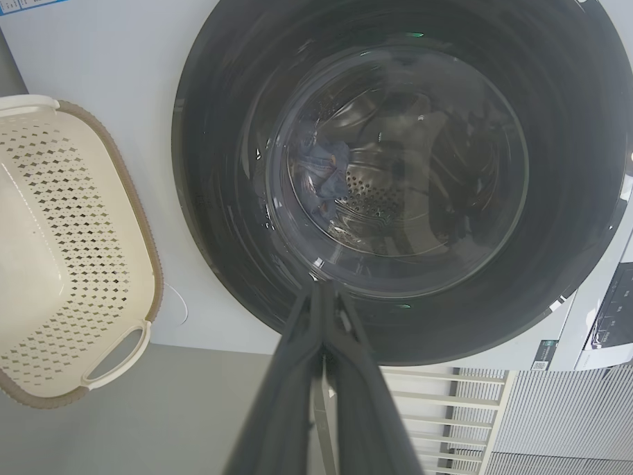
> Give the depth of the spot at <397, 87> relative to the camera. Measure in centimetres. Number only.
34.7
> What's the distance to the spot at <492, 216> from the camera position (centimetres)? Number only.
37.2
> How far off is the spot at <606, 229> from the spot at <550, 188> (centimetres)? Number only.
6.3
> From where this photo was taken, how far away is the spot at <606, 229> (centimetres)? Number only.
30.4
